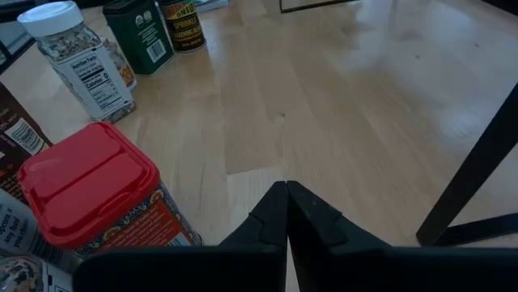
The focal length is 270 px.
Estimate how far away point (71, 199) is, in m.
0.108
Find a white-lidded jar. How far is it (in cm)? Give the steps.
Position in the image: (73, 49)
Endpoints: (59, 75), (102, 43)
Span in pixels = sqrt((102 - 59)**2 + (75 - 43)**2) = 54 px
Real span ~ 4.6 cm
Distance = focal length * real span / span in pixels = 270 * 4.6 / 54 = 23.0 cm
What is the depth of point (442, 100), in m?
0.247
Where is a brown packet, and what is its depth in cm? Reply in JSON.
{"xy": [24, 141], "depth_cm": 19.6}
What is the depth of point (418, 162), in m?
0.203
